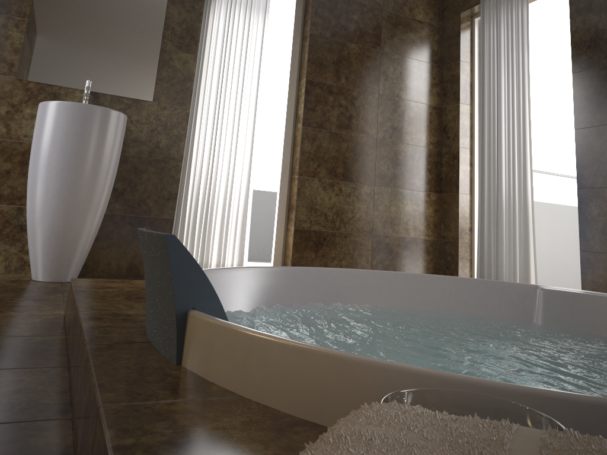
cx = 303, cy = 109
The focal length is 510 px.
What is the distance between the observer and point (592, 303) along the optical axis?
1855 millimetres

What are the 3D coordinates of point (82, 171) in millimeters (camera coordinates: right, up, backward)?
(-1123, -314, -2605)

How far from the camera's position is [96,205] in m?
2.67

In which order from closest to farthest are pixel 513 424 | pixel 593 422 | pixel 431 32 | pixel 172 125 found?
pixel 513 424 < pixel 593 422 < pixel 172 125 < pixel 431 32

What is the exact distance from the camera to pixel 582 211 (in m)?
2.98

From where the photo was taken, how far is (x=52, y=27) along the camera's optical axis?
3056 mm

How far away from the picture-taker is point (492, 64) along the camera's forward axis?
12.3ft

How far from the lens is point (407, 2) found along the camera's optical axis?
429cm

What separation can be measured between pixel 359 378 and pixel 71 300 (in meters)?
1.24

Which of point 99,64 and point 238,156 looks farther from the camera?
point 238,156

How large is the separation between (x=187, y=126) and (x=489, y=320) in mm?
2117

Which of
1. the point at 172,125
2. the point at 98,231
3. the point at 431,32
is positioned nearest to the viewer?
the point at 98,231

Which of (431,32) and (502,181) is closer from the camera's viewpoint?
(502,181)

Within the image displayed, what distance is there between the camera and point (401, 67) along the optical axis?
414 centimetres

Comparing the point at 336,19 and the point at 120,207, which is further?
the point at 336,19

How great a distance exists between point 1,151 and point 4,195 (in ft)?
0.78

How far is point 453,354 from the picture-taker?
1.28 meters

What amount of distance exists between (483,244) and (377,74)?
146cm

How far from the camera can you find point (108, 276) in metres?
2.96

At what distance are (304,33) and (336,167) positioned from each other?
3.43ft

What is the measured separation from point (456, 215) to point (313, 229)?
1148 millimetres

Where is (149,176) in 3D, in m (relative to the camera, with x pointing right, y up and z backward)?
(-0.95, -0.41, -3.15)

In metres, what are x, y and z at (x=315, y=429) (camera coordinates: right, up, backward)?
(0.01, -0.39, -0.62)
